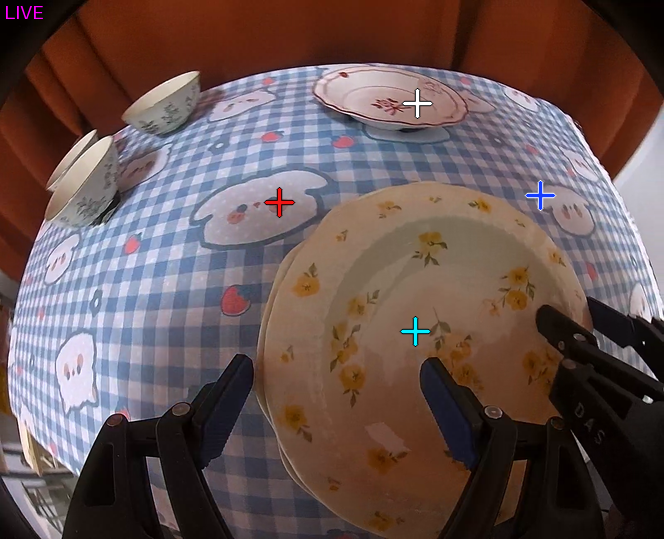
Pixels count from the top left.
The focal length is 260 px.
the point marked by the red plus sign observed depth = 196 mm
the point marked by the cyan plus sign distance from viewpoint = 140 mm
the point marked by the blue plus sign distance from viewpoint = 198 mm
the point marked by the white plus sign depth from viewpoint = 247 mm
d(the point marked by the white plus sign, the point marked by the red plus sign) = 228 mm
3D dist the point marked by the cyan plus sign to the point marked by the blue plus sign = 227 mm
